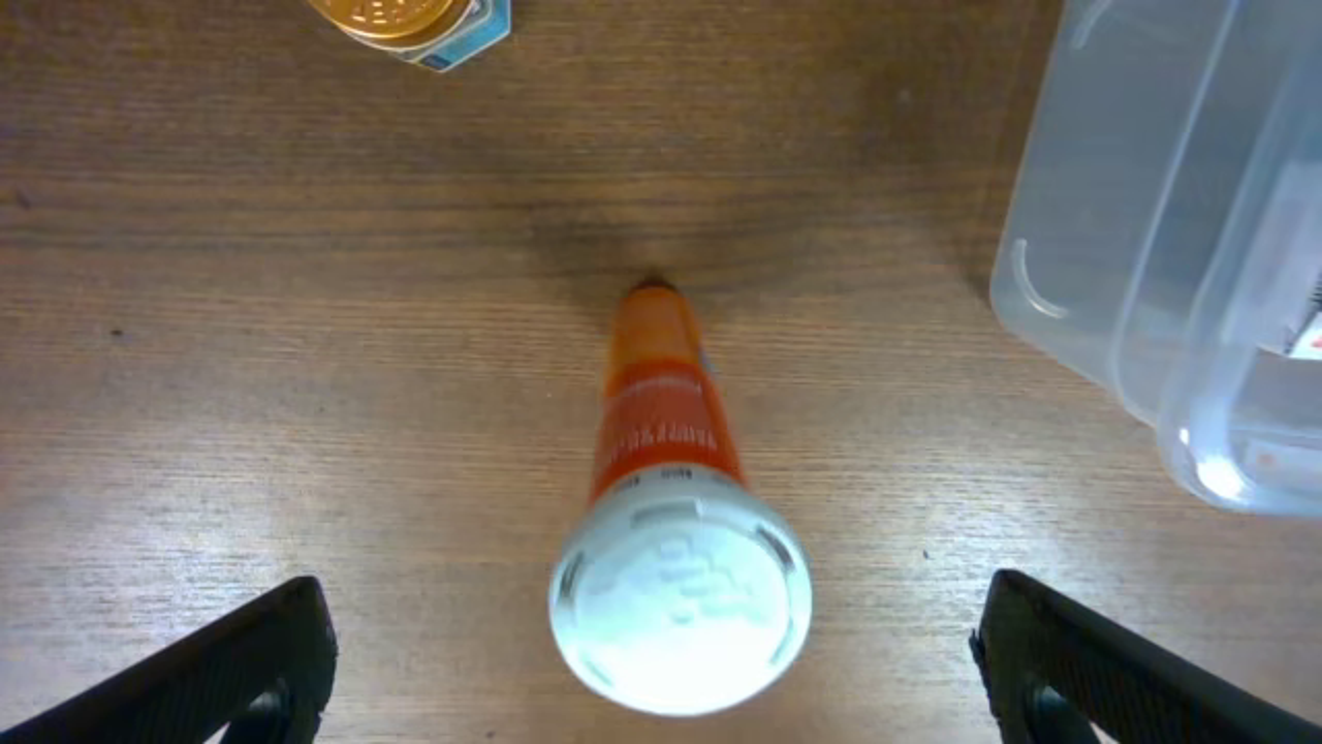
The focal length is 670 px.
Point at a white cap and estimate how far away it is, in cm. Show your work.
Pixel: (682, 587)
Endpoints: (592, 687), (769, 510)
Size in pixels = √((769 − 592)² + (687 − 510)²) = 250 px
Actual size ≈ 3.3 cm
Distance = focal length × actual size ÷ size in pixels = 670 × 3.3 ÷ 250 = 8.8 cm
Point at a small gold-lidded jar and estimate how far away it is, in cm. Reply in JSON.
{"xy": [434, 32], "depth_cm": 14.6}
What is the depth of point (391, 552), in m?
0.239
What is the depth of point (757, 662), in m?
0.085
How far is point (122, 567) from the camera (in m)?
0.238
